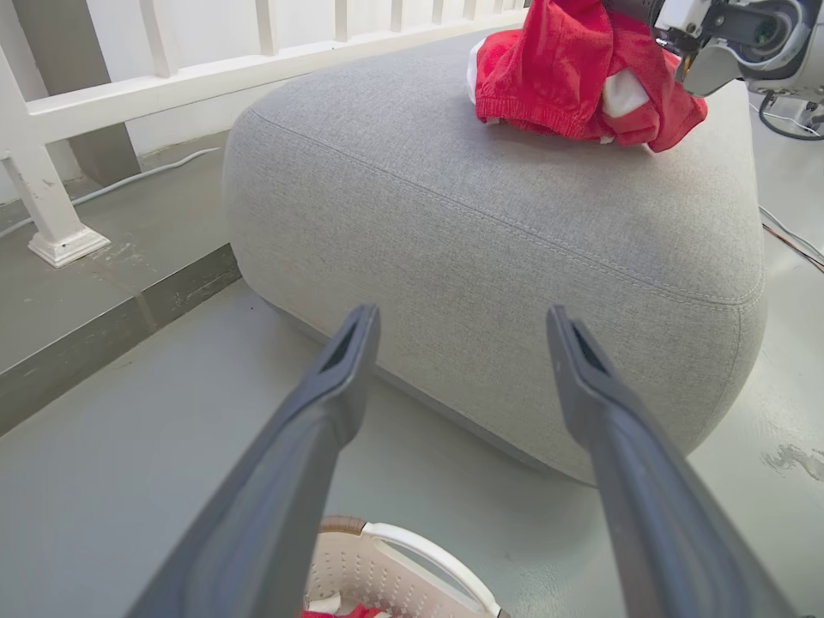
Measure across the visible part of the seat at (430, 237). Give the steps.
Real size ≈ 49.9 cm
Edges: (224, 195), (765, 306)
Size in pixels = √((765 − 224)² + (306 − 195)²) = 552 px
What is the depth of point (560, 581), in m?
0.43
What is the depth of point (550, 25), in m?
0.28
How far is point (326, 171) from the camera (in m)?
0.36
